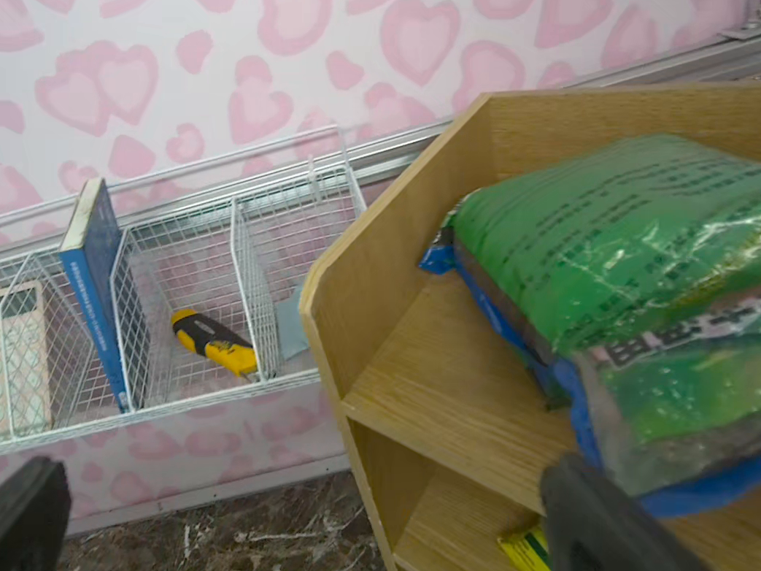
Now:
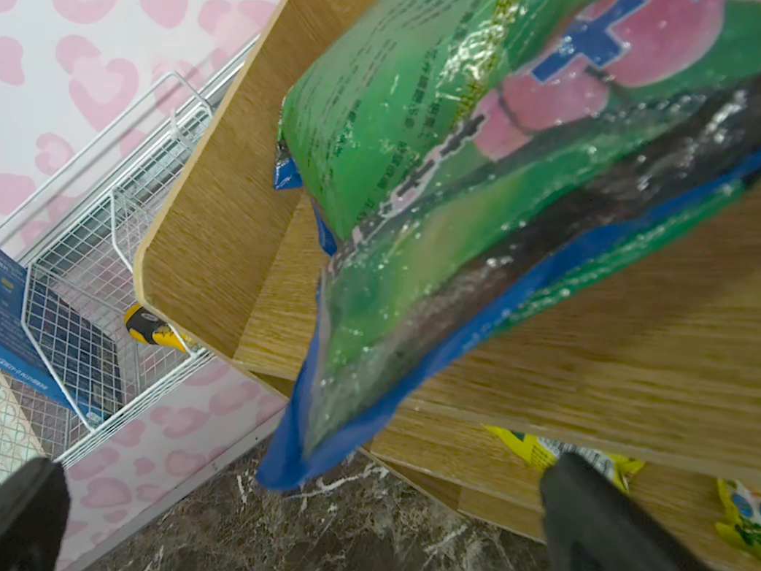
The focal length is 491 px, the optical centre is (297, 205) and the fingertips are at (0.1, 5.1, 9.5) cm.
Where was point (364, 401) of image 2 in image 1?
[695, 476]
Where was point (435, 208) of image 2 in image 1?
[759, 346]
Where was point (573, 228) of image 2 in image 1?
out of view
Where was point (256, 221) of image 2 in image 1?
[395, 286]
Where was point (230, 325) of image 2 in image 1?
[351, 369]
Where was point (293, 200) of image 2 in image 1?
[422, 283]
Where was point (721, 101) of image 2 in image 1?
out of view
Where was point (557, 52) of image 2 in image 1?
out of view
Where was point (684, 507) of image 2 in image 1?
out of view
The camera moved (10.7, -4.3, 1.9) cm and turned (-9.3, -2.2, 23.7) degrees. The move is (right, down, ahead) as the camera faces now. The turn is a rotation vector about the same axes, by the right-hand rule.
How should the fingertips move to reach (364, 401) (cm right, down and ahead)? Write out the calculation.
In image 1: (695, 476)
Lens distortion: small
Corrected for the turn = (695, 476) rotated by (9.3, 2.2, -23.7) degrees = (767, 211)
Parallax in x = 767 - 364 = 403 px
Pixels from centre = 767 - 297 = 470 px
Depth = (focal length * move right - pixels from centre * move ahead) / parallax = (491 * 10.7 - 470 * 1.9) / 403 = (5253.7 - 893) / 403 = 4360.7 / 403 = 10.8 cm
Right of the camera ≈ 1.5 cm
Down from the camera ≈ 4.0 cm
From the fingertips = (right, down, depth) - fingertips = (1.5, 4.0, 10.8) - (0.1, 5.1, 9.5) = (1.4, -1.1, 1.3) cm
Between the fingers? no
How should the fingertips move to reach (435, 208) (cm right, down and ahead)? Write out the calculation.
In image 1: (759, 346)
Lens distortion: small
Corrected for the turn = (759, 346) rotated by (9.3, 2.2, -23.7) degrees = (797, 63)
Parallax in x = 797 - 435 = 362 px
Pixels from centre = 797 - 297 = 500 px
Depth = (focal length * move right - pixels from centre * move ahead) / parallax = (491 * 10.7 - 500 * 1.9) / 362 = (5253.7 - 950) / 362 = 4303.7 / 362 = 11.9 cm
Right of the camera = (x - centre x) * depth / focal length = (435 - 297) * 11.9 / 491 = 3.3 cm
Down from the camera = (y - centre y) * depth / focal length = (208 - 205) * 11.9 / 491 = 0.1 cm
From the fingertips = (right, down, depth) - fingertips = (3.3, 0.1, 11.9) - (0.1, 5.1, 9.5) = (3.2, -5.0, 2.4) cm
Between the fingers? no
